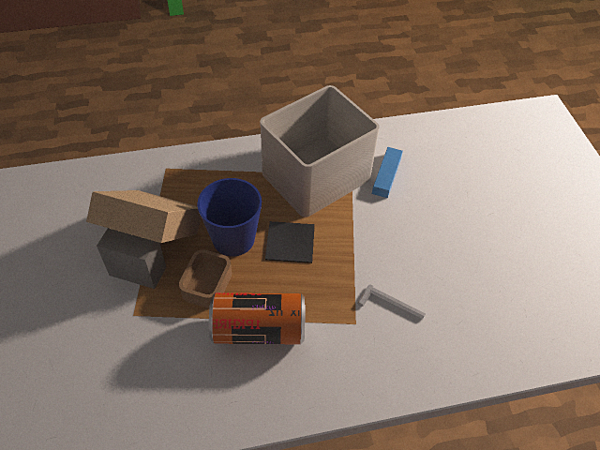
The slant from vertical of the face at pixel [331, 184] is 0 deg.
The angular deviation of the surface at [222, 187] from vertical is 9 deg.
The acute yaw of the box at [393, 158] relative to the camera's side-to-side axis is 71 deg.
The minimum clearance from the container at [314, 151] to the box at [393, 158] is 1 centimetre.
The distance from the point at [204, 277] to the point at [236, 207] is 12 centimetres.
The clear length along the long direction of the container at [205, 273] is 6 centimetres.
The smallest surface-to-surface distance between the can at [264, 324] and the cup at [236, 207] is 8 centimetres.
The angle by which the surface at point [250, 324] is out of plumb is 47 deg.
